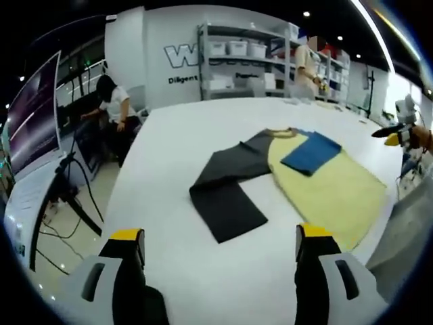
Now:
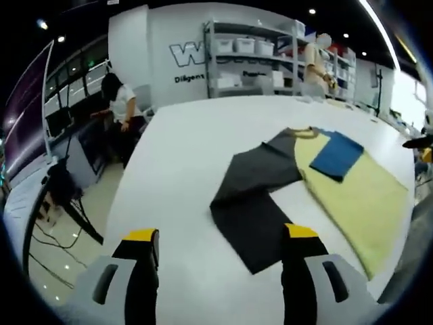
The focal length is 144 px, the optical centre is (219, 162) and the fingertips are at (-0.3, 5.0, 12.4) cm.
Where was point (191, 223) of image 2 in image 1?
[173, 206]
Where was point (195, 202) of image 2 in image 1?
[177, 189]
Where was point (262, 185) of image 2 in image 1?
[232, 177]
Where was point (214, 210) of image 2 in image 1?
[193, 195]
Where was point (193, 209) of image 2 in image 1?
[175, 195]
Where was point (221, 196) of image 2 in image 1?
[197, 184]
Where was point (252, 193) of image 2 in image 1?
[223, 183]
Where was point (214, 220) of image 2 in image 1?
[191, 203]
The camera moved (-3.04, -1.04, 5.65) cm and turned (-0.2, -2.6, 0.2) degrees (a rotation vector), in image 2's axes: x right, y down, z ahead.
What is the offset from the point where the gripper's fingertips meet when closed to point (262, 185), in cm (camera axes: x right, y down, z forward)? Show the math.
In image 1: (232, 177)
Lens distortion: too large to triangulate
Estimated depth ≈ 22.2 cm
Right of the camera ≈ 6.8 cm
Down from the camera ≈ 3.7 cm
From the fingertips = (right, down, depth) - fingertips = (6.8, 3.7, 22.2) - (-0.3, 5.0, 12.4) = (7.1, -1.3, 9.8) cm
Between the fingers? no
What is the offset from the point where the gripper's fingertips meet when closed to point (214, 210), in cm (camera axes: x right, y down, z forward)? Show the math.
In image 1: (193, 195)
Lens distortion: small
Corrected for the turn = (193, 195) rotated by (0.2, 2.6, -0.2) degrees = (200, 194)
Disparity in y = 194 - 210 = -16 px
Pixels from centre = 194 - 162 = 32 px
Depth = (focal length × move down - pixels from centre × move ahead) / disparity = (144 × (-1.04) - 32 × 5.65) / (-16) = (-149.76 - 180.8) / (-16) = -330.56 / (-16) = 20.7 cm
Right of the camera ≈ -0.7 cm
Down from the camera ≈ 7.1 cm
From the fingertips = (right, down, depth) - fingertips = (-0.7, 7.1, 20.7) - (-0.3, 5.0, 12.4) = (-0.4, 2.1, 8.3) cm
Between the fingers? no
